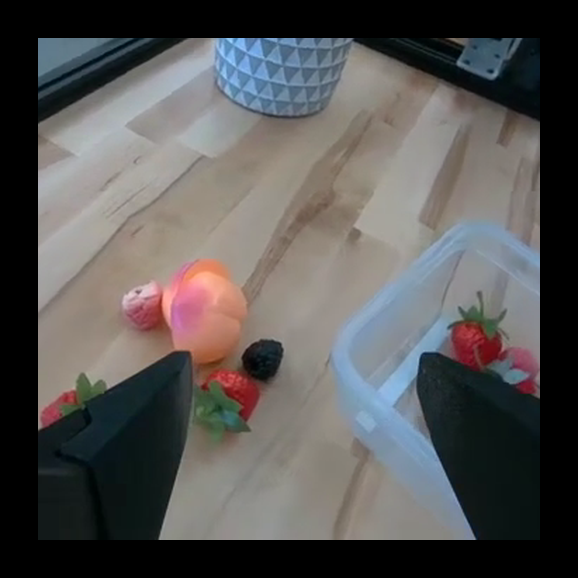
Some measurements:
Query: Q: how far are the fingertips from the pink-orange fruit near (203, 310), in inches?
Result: 6.5 inches.
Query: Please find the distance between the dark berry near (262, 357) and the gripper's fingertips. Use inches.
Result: 6.9 inches.
